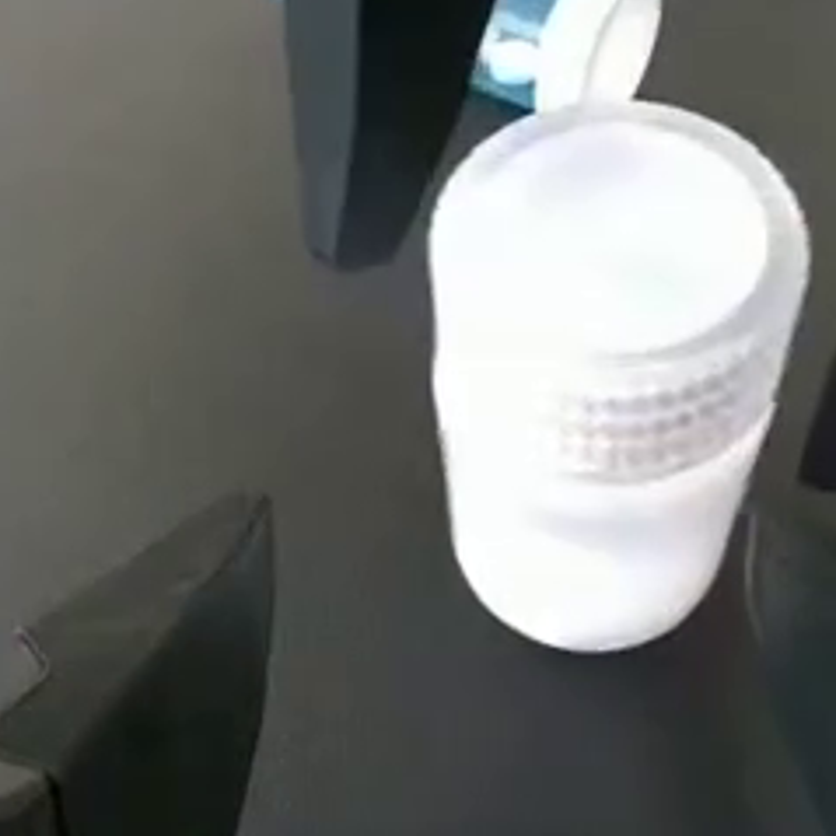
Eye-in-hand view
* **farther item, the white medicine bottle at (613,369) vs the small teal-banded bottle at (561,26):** small teal-banded bottle
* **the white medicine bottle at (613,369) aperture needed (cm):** 2.9
